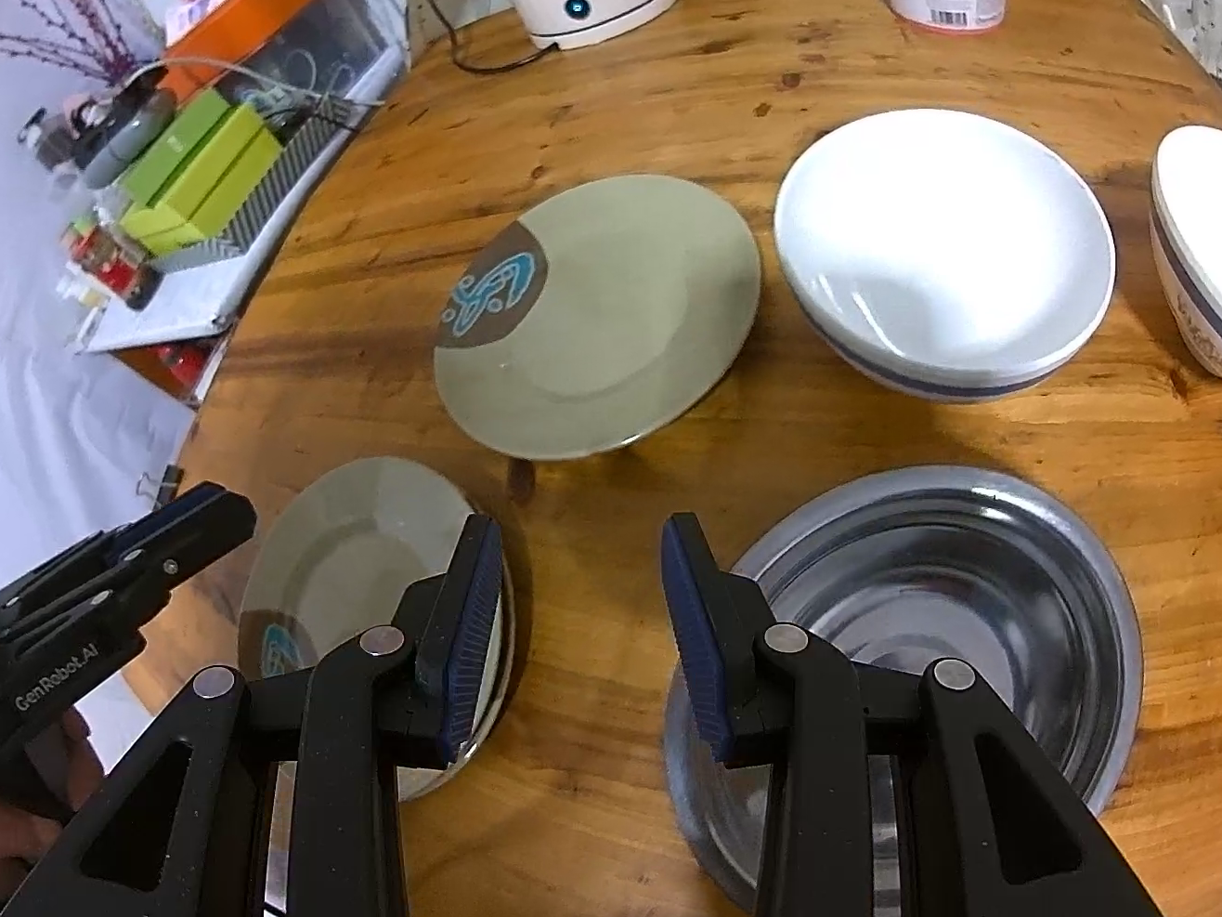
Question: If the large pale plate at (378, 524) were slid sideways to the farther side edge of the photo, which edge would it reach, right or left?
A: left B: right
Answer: B: right

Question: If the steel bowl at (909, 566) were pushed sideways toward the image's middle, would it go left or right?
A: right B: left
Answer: B: left

